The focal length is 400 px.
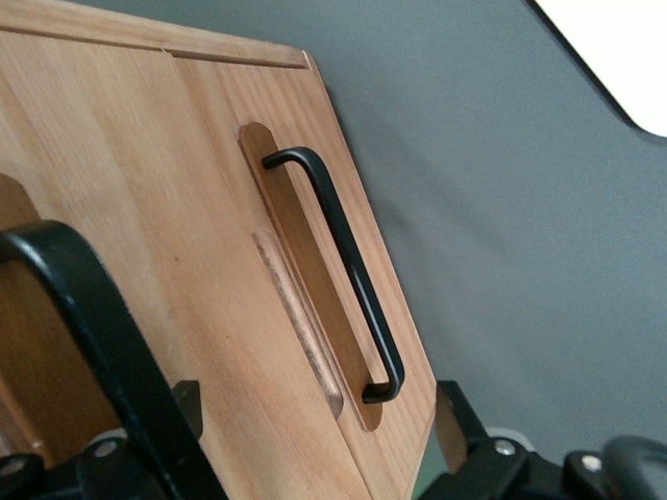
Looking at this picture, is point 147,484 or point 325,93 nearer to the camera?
point 147,484

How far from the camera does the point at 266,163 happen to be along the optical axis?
0.735ft

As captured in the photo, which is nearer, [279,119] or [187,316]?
[187,316]

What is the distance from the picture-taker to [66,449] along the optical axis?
4.45 inches

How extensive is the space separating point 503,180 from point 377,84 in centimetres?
12.4

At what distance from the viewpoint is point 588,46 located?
0.252 m

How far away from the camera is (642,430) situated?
0.332 meters

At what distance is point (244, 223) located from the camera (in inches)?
8.05

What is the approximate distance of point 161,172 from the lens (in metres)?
0.166

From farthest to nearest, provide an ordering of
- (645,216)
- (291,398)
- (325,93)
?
(325,93) > (645,216) > (291,398)

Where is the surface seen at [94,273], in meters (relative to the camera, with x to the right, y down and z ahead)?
(-0.050, 0.005, 0.082)

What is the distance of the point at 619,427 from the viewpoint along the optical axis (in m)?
0.339

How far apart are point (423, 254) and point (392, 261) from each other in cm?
3.1

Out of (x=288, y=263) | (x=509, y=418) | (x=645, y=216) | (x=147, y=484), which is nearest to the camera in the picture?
(x=147, y=484)

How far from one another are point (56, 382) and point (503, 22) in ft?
1.029

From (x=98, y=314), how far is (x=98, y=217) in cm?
7.2

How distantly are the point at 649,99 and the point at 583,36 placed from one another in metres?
0.057

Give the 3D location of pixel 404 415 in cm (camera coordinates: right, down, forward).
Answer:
(5.3, 13.0, 31.7)

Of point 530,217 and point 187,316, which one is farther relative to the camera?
point 530,217

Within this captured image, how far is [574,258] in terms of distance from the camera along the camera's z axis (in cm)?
30.6

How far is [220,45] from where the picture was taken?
224 millimetres

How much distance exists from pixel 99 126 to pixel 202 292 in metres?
0.074

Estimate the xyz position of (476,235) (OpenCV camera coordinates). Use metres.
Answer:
(0.114, -0.012, 0.331)
